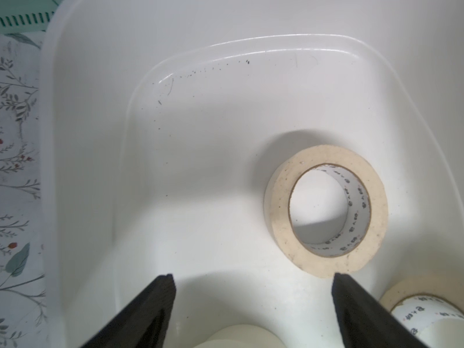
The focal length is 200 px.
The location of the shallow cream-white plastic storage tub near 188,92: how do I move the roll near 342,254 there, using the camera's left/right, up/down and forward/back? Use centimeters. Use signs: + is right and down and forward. -14.9, -15.0, +5.0
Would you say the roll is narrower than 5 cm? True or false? False.
